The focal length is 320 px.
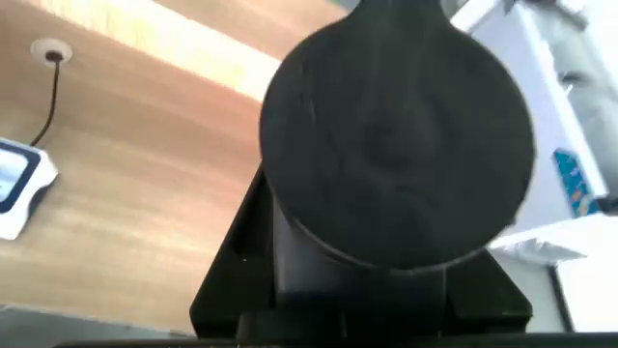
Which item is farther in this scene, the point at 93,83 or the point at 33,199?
the point at 93,83

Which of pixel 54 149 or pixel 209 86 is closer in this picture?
pixel 54 149

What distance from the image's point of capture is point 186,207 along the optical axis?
0.571m

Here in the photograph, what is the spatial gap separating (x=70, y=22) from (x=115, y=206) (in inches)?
14.68

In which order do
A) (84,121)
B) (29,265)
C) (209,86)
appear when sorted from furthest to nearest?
1. (209,86)
2. (84,121)
3. (29,265)

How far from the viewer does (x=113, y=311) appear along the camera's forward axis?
459mm

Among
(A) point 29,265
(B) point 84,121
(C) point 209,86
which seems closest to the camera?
(A) point 29,265

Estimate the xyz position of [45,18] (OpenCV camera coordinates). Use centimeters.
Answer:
(-48.2, -28.7, 57.9)

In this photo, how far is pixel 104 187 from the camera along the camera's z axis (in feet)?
1.708

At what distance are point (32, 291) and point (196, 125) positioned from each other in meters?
0.367

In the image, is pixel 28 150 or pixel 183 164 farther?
pixel 183 164

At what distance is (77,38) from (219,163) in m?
0.351

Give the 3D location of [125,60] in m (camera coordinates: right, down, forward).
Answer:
(-0.357, -0.224, 0.616)

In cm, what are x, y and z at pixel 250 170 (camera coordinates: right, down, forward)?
(-11.8, -0.8, 66.0)

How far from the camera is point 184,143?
2.018 ft

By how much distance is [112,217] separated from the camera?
50.8cm

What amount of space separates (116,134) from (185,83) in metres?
0.176

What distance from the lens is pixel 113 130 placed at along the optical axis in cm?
56.3

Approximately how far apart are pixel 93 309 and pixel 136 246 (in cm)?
10.1

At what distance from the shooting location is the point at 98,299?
0.457 meters

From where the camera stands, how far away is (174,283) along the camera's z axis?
1.679 ft

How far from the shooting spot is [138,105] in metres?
0.600

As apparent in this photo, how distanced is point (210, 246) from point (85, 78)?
38.3cm
